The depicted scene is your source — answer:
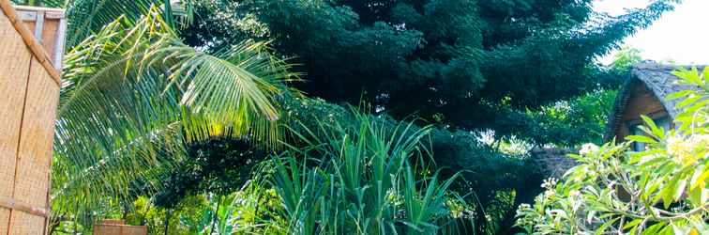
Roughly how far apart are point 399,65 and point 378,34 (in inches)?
28.7

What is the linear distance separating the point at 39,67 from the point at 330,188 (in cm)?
394

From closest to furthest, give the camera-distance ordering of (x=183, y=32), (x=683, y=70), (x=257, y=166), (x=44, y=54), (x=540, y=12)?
1. (x=44, y=54)
2. (x=683, y=70)
3. (x=257, y=166)
4. (x=183, y=32)
5. (x=540, y=12)

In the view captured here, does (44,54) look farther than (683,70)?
No

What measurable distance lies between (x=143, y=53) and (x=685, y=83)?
3.86 metres

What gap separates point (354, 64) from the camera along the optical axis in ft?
31.0

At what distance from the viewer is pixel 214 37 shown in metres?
9.91

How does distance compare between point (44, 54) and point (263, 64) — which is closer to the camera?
point (44, 54)

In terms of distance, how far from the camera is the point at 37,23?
236cm

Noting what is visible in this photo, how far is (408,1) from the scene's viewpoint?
10.5 m

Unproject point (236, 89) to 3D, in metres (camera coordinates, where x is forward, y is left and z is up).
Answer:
(5.50, 0.87, 0.20)

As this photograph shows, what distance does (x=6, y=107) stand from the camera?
1.87m

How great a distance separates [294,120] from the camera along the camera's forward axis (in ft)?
25.9

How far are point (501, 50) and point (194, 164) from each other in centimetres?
448

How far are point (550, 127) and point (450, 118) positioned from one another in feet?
6.35

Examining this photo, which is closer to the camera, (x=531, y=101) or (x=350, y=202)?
(x=350, y=202)

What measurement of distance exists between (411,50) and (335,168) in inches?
150

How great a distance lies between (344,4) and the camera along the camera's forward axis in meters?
10.6

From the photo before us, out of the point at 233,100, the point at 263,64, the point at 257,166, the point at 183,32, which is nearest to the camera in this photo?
the point at 233,100

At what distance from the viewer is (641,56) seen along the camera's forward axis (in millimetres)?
25359

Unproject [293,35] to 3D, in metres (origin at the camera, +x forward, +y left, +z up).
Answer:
(8.87, 0.73, 0.98)

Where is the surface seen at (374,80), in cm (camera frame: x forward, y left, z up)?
(1009, -27, 50)

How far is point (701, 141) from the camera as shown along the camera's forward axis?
145 inches
